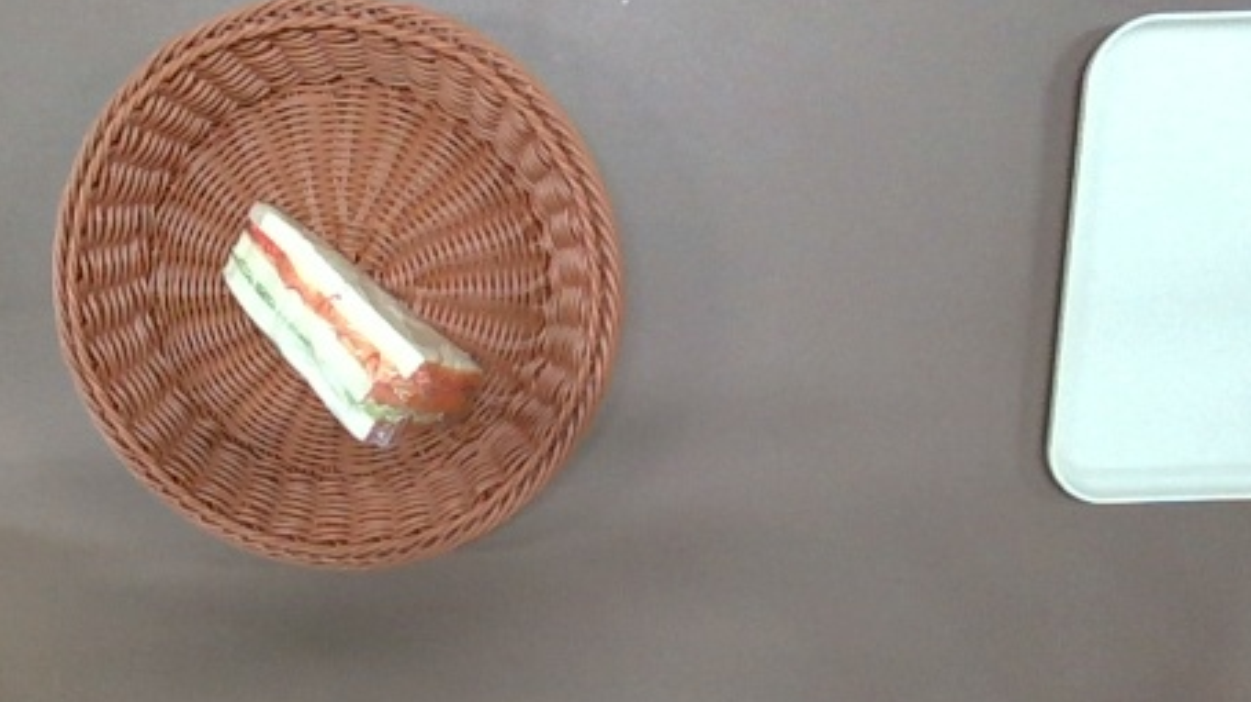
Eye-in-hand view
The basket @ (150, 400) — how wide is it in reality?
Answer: 11.5 in
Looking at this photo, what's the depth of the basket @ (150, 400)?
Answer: 23.3 in
